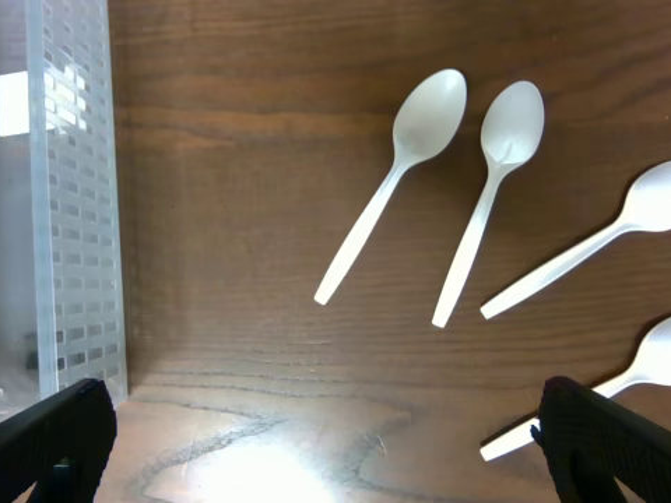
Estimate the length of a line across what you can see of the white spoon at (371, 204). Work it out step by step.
True span: about 15.2 cm
Edge pixels: (324, 276), (459, 73)
Apparent span = sqrt((459 - 324)^2 + (276 - 73)^2) = 244 px
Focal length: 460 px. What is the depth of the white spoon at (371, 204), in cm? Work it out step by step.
Distance = focal length * true span / apparent span = 460 * 15.2 / 244 = 28.7 cm
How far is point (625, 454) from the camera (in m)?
0.069
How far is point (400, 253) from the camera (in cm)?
29.0
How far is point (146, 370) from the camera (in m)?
0.298
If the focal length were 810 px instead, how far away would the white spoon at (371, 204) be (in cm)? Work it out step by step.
Distance = focal length * true span / apparent span = 810 * 15.2 / 244 = 50.5 cm
